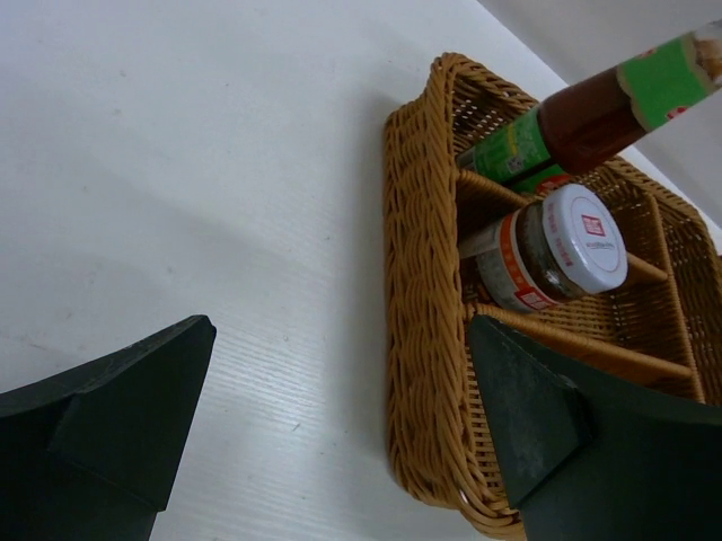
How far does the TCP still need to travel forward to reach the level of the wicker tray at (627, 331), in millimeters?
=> 132 mm.
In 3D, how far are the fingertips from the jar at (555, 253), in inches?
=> 5 in.
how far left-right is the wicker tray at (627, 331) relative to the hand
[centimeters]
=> 26 cm right.
